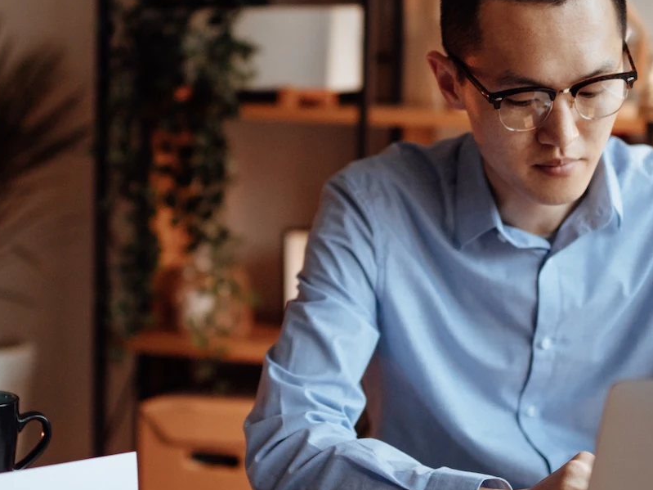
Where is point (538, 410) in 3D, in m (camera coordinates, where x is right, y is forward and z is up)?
(0.28, 1.68, -0.22)

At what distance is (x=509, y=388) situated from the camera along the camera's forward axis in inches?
66.3

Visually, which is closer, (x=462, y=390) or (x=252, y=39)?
(x=462, y=390)

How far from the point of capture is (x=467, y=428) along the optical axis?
167 centimetres

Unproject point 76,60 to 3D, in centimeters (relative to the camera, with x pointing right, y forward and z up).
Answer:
(-66, 333, 49)

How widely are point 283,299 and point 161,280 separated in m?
0.34

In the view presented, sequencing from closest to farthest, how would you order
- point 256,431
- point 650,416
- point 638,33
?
point 650,416
point 256,431
point 638,33

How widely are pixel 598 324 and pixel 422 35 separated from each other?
1441mm

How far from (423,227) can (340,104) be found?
123cm

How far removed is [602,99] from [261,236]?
71.5 inches

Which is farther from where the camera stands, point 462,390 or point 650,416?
point 462,390

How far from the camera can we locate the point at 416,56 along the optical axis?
9.84ft

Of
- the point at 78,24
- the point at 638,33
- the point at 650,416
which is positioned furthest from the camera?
the point at 78,24

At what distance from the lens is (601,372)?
5.53 feet

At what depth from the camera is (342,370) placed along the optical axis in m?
1.56

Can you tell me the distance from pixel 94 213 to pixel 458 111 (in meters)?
0.97

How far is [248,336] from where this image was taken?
295cm

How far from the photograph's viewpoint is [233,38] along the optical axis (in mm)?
2791

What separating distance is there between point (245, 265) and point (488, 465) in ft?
5.42

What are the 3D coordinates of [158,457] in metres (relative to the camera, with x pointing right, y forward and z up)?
(-0.38, 2.85, -0.47)

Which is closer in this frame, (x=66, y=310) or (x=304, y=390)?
(x=304, y=390)

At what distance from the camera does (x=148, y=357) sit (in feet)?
10.2

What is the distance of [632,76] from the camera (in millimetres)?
1507
